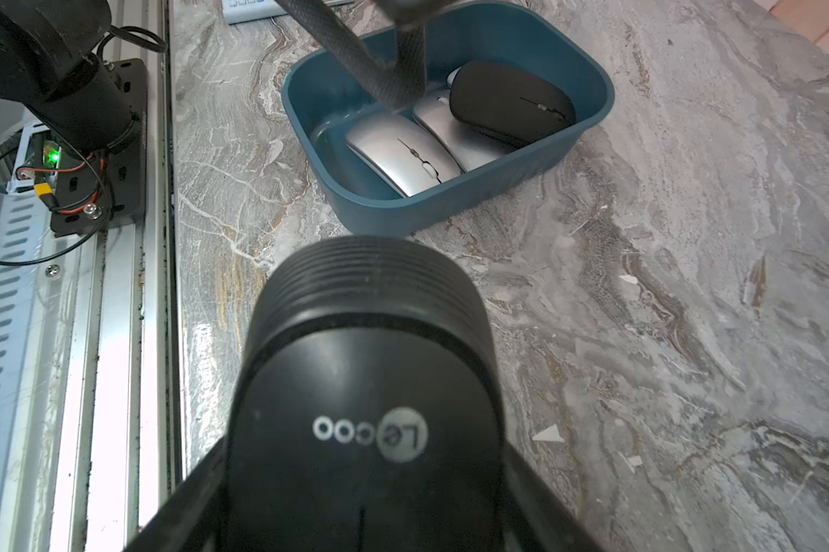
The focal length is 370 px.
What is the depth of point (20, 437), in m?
0.23
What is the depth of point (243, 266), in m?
0.29
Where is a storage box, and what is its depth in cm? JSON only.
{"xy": [491, 31], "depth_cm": 36.0}
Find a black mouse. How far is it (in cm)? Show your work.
Pixel: (513, 106)
Opposite edges: (497, 138), (527, 72)
Size in pixels = sqrt((527 - 497)^2 + (138 - 72)^2) = 72 px
Physical size: about 6.1 cm
Depth = focal length * physical size / size in pixels = 370 * 6.1 / 72 = 31.3 cm
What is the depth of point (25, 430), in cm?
23.0
